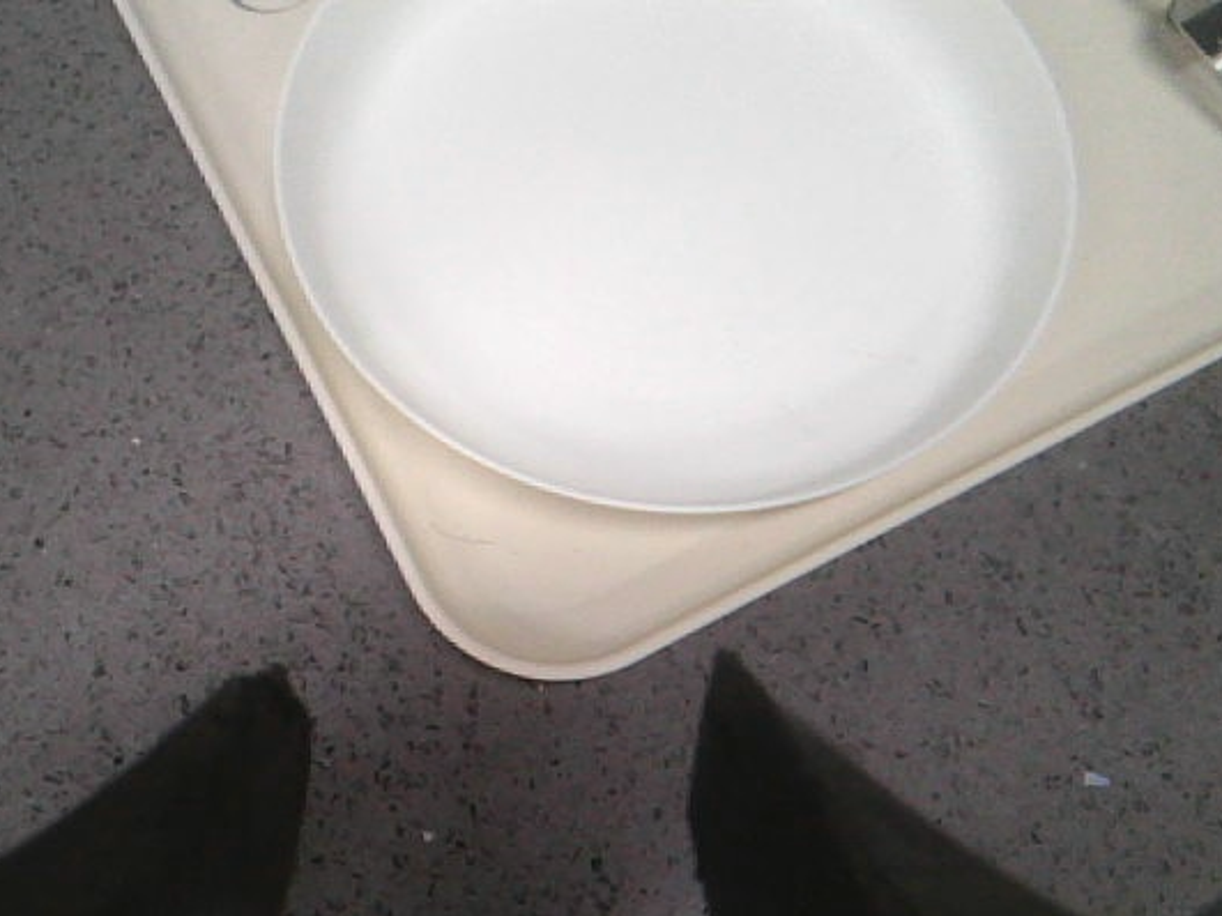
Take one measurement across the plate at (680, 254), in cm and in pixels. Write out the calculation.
True size ≈ 17.6 cm
Edges: (291, 255), (1068, 255)
Apparent size = 1068 − 291 = 777 px
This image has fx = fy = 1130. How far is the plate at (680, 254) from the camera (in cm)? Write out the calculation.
Depth = focal length × true size ÷ apparent size = 1130 × 17.6 ÷ 777 = 25.6 cm
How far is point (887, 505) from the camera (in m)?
0.250
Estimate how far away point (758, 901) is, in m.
0.103
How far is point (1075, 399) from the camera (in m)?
0.261
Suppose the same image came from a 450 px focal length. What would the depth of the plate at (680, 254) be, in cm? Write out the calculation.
Depth = focal length × true size ÷ apparent size = 450 × 17.6 ÷ 777 = 10.2 cm
